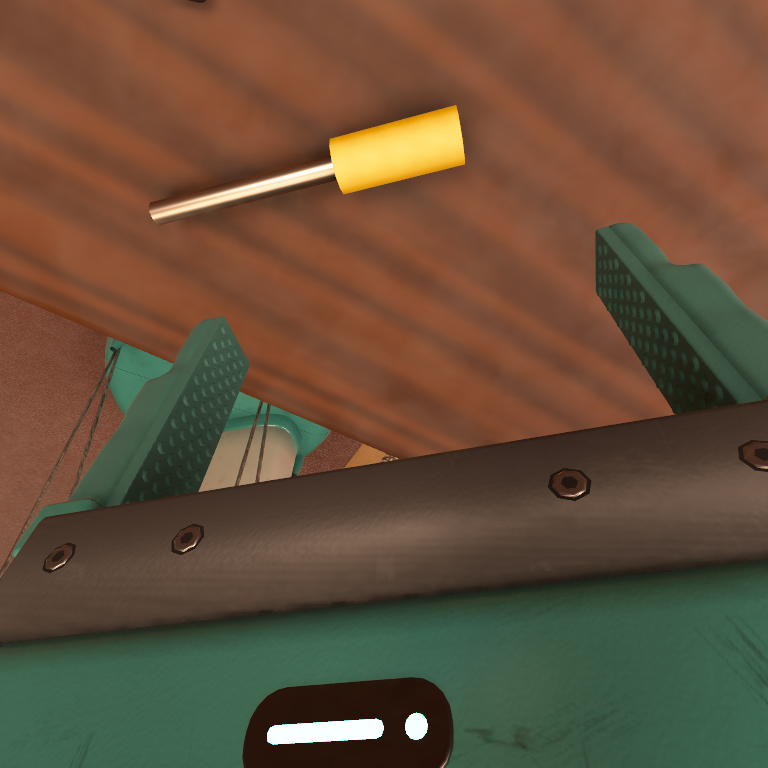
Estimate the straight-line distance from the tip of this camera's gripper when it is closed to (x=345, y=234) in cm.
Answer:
14.2

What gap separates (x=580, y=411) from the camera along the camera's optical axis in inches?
13.86

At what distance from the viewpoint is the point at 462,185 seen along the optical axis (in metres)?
0.258

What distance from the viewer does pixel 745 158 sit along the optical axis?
245mm

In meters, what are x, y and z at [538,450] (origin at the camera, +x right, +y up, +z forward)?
(0.020, -0.009, 0.063)

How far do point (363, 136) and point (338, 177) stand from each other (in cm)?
2.1

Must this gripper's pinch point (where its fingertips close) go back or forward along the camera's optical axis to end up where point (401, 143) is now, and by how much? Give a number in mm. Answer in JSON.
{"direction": "forward", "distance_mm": 73}

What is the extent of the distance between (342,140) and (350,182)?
1.9 centimetres

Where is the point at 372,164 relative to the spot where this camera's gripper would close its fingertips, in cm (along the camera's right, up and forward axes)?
(-1.2, 7.7, 7.8)

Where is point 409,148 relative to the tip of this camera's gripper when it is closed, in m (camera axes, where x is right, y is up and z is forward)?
(0.005, 0.082, 0.073)

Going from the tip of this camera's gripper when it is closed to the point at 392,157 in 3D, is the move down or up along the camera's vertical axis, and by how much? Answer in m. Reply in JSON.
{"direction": "up", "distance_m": 0.079}

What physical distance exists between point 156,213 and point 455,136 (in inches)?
6.07

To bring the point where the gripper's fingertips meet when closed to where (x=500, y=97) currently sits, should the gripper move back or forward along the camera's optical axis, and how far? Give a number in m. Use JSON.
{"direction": "forward", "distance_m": 0.082}

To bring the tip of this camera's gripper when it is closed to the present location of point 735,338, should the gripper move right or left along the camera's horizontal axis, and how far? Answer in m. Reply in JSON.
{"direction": "right", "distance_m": 0.056}

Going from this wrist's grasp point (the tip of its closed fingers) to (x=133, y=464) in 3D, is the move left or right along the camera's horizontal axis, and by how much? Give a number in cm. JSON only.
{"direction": "left", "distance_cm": 6.0}

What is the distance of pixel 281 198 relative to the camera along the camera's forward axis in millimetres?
265

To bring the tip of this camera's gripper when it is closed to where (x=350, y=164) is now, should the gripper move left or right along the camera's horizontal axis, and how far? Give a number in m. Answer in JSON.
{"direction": "left", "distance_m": 0.022}

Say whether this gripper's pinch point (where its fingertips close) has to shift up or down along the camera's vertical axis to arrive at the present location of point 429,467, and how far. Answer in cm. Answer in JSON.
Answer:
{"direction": "down", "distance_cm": 3.6}

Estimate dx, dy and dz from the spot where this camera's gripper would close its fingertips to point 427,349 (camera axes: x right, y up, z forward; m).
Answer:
(0.022, -0.002, 0.172)

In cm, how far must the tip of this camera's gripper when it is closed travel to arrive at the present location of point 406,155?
11.0
